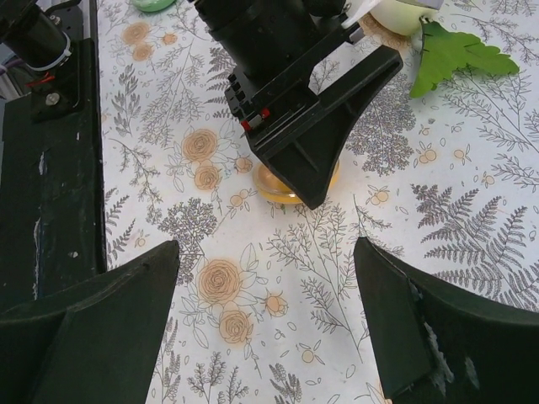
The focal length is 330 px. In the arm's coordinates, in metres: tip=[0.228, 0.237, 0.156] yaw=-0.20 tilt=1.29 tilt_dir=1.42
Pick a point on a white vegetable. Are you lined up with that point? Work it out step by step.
White vegetable: pixel (399, 17)
Where the gripper would land if lowered vertically: (298, 295)
Error right in the image ≈ 0.113 m
Error up in the image ≈ 0.261 m
Image right, in the arm's axes = (cos(yaw), sin(yaw)) = (cos(-0.20), sin(-0.20)) = (0.980, -0.199)
Image up, in the arm's axes = (-sin(yaw), cos(yaw)) = (0.199, 0.980)
Move = error right * image right + error up * image up = 0.113 * (0.980, -0.199) + 0.261 * (0.199, 0.980) = (0.163, 0.233) m
New position = tip + move = (0.228, 0.237) + (0.163, 0.233) = (0.391, 0.470) m
Distance to move = sqrt(0.163^2 + 0.233^2) = 0.284 m
Lined up (within 0.02 m)? 0.284 >= 0.02, so no
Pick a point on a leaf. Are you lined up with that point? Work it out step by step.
Leaf: pixel (448, 52)
Where the gripper would land if lowered vertically: (298, 295)
Error right in the image ≈ 0.146 m
Error up in the image ≈ 0.204 m
Image right, in the arm's axes = (cos(yaw), sin(yaw)) = (cos(-0.20), sin(-0.20)) = (0.980, -0.199)
Image up, in the arm's axes = (-sin(yaw), cos(yaw)) = (0.199, 0.980)
Move = error right * image right + error up * image up = 0.146 * (0.980, -0.199) + 0.204 * (0.199, 0.980) = (0.184, 0.171) m
New position = tip + move = (0.228, 0.237) + (0.184, 0.171) = (0.412, 0.408) m
Distance to move = sqrt(0.184^2 + 0.171^2) = 0.251 m
Lined up (within 0.02 m)? 0.251 >= 0.02, so no
